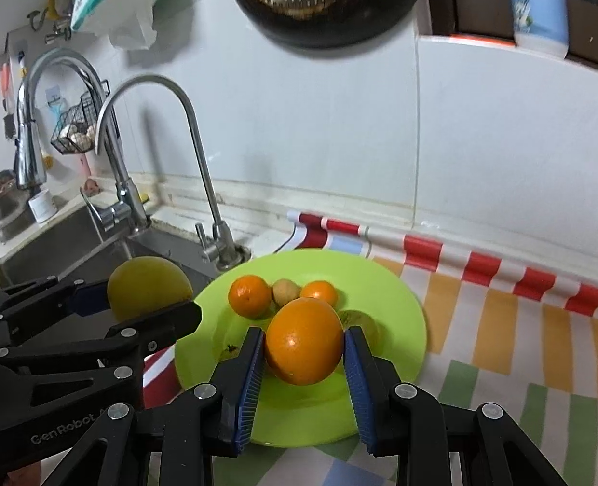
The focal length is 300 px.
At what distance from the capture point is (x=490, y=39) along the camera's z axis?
8.04 inches

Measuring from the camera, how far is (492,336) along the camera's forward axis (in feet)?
0.742

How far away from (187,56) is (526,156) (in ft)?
1.535

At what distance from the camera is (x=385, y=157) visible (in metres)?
0.306

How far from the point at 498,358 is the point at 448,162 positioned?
0.196 metres

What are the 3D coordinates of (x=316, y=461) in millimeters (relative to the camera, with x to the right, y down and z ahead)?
(11, 149, 163)

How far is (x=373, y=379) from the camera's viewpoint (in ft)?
0.253

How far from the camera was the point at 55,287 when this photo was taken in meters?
0.133

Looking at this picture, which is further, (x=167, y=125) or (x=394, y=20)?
(x=167, y=125)

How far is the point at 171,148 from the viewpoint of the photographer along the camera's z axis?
20.25 inches

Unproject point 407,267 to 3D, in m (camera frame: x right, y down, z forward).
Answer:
(0.125, 0.028, 0.326)

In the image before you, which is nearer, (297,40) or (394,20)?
(394,20)

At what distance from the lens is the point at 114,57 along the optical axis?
471 mm

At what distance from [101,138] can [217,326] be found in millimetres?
208

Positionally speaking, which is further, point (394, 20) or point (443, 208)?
point (443, 208)

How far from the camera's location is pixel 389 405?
6.8 centimetres

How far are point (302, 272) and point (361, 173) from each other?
13.3cm

